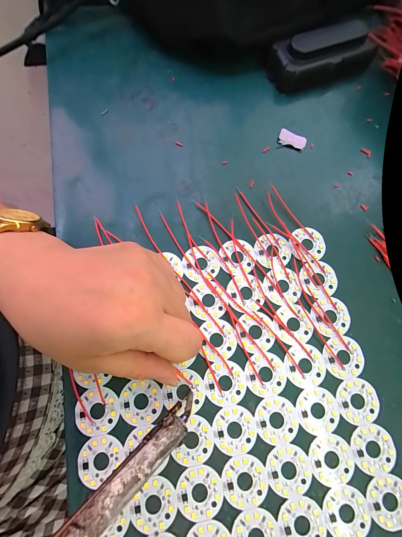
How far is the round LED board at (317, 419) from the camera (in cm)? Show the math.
Opposite edges: (317, 387), (317, 436)
True size ≈ 3.5 cm
Size in pixels = 436 - 387 = 49 px
Focal length ≈ 240 px
Distance from the camera = focal length × true size / size in pixels = 240 × 3.5 / 49 = 17.1 cm
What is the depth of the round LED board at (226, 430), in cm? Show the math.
Opposite edges: (233, 405), (233, 456)
True size ≈ 3.5 cm
Size in pixels = 456 - 405 = 51 px
Distance from the camera = focal length × true size / size in pixels = 240 × 3.5 / 51 = 16.5 cm
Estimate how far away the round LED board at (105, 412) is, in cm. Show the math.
Opposite edges: (93, 389), (93, 436)
True size ≈ 3.3 cm
Size in pixels = 436 - 389 = 47 px
Distance from the camera = focal length × true size / size in pixels = 240 × 3.3 / 47 = 16.9 cm
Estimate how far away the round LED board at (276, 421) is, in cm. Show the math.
Opposite edges: (276, 396), (276, 445)
True size ≈ 3.5 cm
Size in pixels = 445 - 396 = 49 px
Distance from the camera = focal length × true size / size in pixels = 240 × 3.5 / 49 = 17.1 cm
